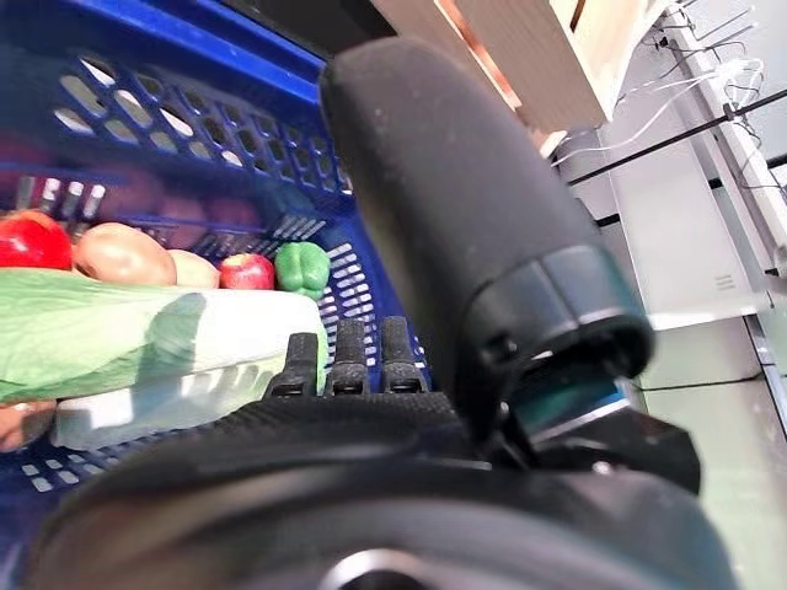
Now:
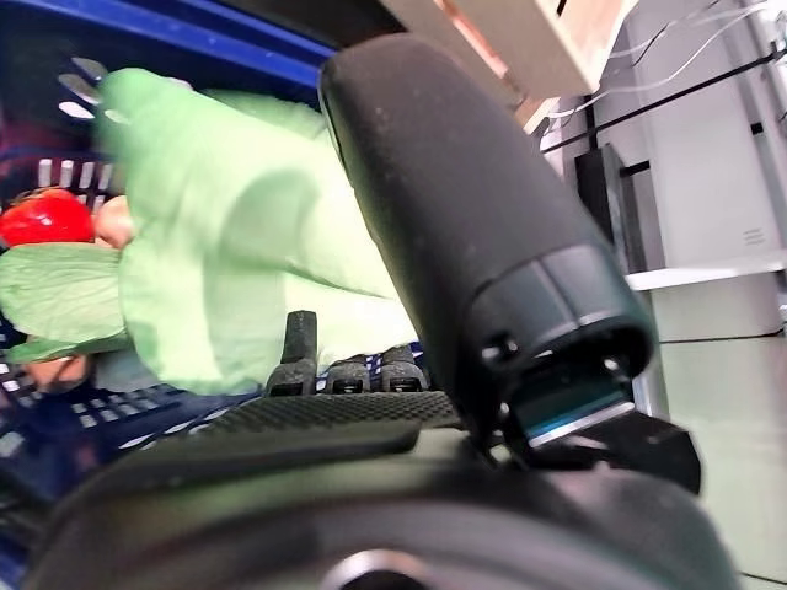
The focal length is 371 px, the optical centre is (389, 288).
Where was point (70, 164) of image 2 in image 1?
[54, 184]
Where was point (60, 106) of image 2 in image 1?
[56, 112]
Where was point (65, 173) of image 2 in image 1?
[47, 195]
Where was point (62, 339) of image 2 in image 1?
[21, 381]
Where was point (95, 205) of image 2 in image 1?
[77, 233]
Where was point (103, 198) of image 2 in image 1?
[88, 225]
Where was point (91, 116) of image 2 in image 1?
[88, 128]
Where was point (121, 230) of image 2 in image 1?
[104, 258]
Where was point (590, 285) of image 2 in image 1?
on the gripper
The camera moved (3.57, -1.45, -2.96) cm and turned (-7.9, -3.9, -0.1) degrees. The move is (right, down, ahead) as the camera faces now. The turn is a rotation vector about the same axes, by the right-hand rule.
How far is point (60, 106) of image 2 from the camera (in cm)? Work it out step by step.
Same point in image 1: (56, 112)
Lens distortion: small
Without the rotation = (56, 112) rotated by (7.9, 3.9, 0.1) degrees = (76, 57)
Parallax in y = 57 - 106 = -49 px
Pixels from centre = 57 - 288 = -231 px
Depth = (focal length * move down - pixels from centre * move ahead) / parallax = (371 * (-1.45) - (-231) * (-2.96)) / (-49) = (-537.95 - 683.76) / (-49) = -1221.71 / (-49) = 24.9 cm
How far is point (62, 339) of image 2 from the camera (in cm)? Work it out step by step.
Same point in image 1: (21, 381)
Lens distortion: small
Without the rotation = (21, 381) rotated by (7.9, 3.9, 0.1) degrees = (75, 324)
Parallax in y = 324 - 339 = -15 px
Pixels from centre = 324 - 288 = 36 px
Depth = (focal length * move down - pixels from centre * move ahead) / parallax = (371 * (-1.45) - 36 * (-2.96)) / (-15) = (-537.95 - (-106.56)) / (-15) = -431.39 / (-15) = 28.8 cm
